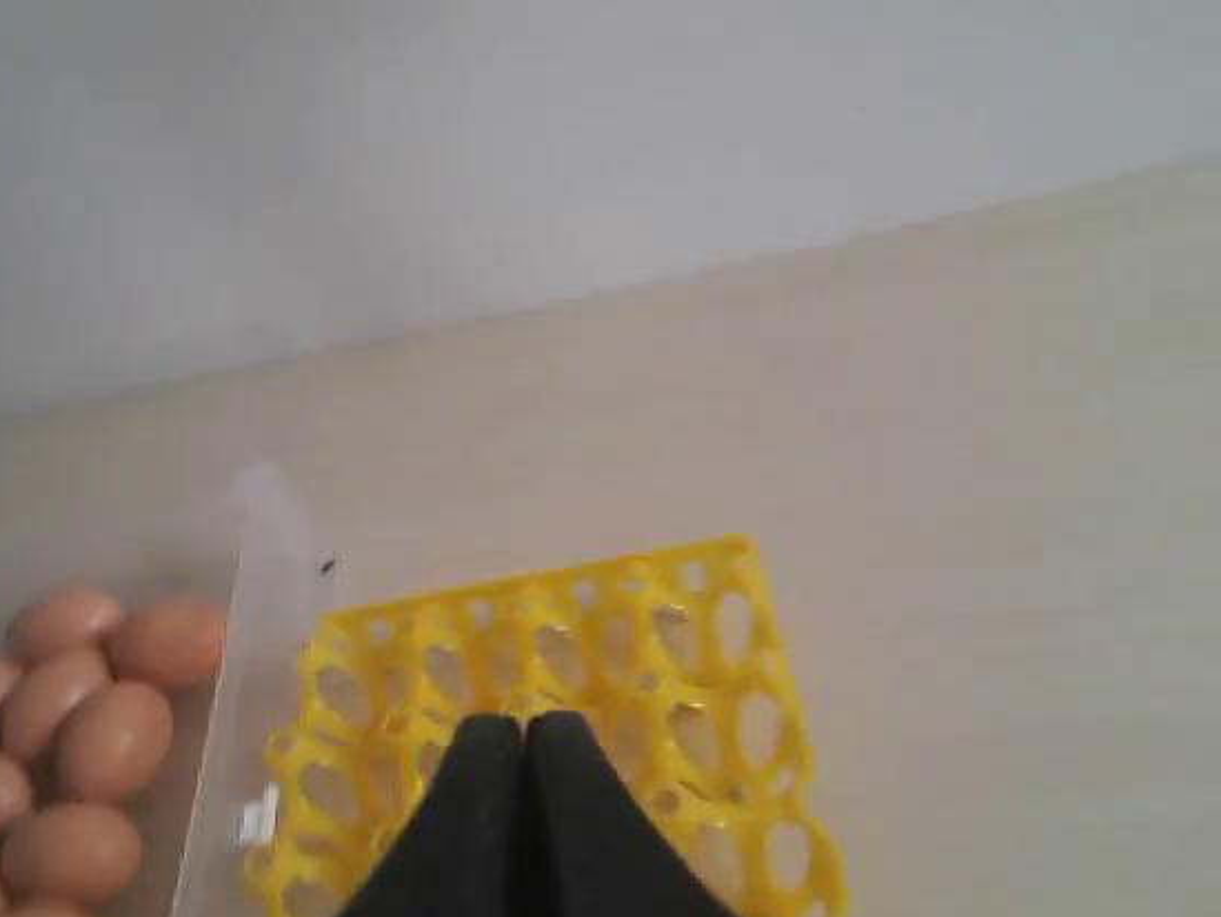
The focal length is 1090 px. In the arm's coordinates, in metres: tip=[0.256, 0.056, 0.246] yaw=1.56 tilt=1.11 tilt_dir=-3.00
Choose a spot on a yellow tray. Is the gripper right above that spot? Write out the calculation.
Yellow tray: at (711, 647)
Where the gripper would land: below the image
Gap right in the image ≈ 0.006 m
Gap up in the image ≈ 0.179 m
Image right, in the arm's axes = (cos(yaw), sin(yaw)) = (cos(1.56), sin(1.56)) = (0.011, 1.000)
Image up, in the arm's axes = (-sin(yaw), cos(yaw)) = (-1.000, 0.011)
Move = gap right × image right + gap up × image up = 0.006 × (0.011, 1.000) + 0.179 × (-1.000, 0.011) = (-0.179, 0.008) m
Goal = tip + move = (0.256, 0.056) + (-0.179, 0.008) = (0.077, 0.064) m
Length of the move = √((-0.179)² + 0.008²) = 0.179 m
Lined up (within 0.02 m)? 0.179 ≥ 0.02, so no
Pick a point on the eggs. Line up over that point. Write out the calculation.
Eggs: at (67, 853)
Where the gripper would land: below the image
Gap right in the image ≈ -0.241 m
Gap up in the image ≈ 0.120 m
Image right, in the arm's axes = (cos(yaw), sin(yaw)) = (cos(1.56), sin(1.56)) = (0.011, 1.000)
Image up, in the arm's axes = (-sin(yaw), cos(yaw)) = (-1.000, 0.011)
Move = gap right × image right + gap up × image up = -0.241 × (0.011, 1.000) + 0.120 × (-1.000, 0.011) = (-0.123, -0.240) m
Goal = tip + move = (0.256, 0.056) + (-0.123, -0.240) = (0.133, -0.184) m
Length of the move = √((-0.123)² + (-0.240)²) = 0.270 m
Lined up to begin with (within 0.02 m)? 0.270 ≥ 0.02, so no
